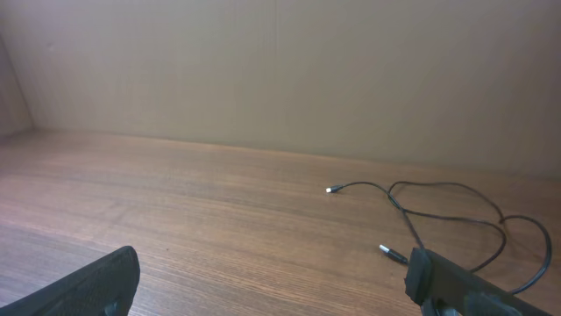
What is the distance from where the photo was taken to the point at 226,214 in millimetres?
446

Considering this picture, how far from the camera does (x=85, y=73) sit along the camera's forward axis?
77.2 cm

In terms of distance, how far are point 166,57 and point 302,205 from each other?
49.0 cm

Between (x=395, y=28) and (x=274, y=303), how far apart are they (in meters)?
0.492

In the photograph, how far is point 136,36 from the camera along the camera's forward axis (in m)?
0.679

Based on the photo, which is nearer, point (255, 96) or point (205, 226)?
point (205, 226)

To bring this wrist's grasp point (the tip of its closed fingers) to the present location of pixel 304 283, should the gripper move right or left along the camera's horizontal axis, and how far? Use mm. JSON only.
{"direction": "right", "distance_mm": 31}

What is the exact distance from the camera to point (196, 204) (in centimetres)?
47.7

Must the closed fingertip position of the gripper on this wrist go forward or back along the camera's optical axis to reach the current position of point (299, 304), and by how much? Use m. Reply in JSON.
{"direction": "forward", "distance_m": 0.203}

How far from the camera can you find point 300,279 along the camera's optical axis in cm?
32.6

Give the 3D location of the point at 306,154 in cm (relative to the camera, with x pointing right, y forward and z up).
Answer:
(6.5, 64.8, 0.6)

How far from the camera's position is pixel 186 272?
0.340 metres

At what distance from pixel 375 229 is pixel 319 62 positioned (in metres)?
0.346

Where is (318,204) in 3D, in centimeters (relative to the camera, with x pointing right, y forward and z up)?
(6.7, 46.5, -7.8)

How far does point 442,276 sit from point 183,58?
0.696m

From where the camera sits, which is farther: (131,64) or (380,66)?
(131,64)

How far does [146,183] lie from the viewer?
0.543 m

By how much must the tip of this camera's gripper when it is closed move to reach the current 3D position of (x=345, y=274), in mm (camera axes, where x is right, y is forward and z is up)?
(80, 237, -102)

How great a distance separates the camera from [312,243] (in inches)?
15.03

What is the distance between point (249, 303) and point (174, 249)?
13.4 cm

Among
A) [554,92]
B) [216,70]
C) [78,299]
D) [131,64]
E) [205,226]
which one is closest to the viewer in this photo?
[78,299]

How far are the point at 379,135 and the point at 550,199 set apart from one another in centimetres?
29.3

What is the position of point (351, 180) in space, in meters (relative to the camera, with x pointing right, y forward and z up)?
(0.138, 0.536, -0.043)

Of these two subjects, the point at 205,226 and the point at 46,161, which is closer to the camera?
the point at 205,226

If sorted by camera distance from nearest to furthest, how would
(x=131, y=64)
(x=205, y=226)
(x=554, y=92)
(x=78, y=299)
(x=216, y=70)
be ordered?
(x=78, y=299)
(x=205, y=226)
(x=554, y=92)
(x=216, y=70)
(x=131, y=64)

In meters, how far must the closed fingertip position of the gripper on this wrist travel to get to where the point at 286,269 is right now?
0.266

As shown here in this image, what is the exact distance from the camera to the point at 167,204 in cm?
47.7
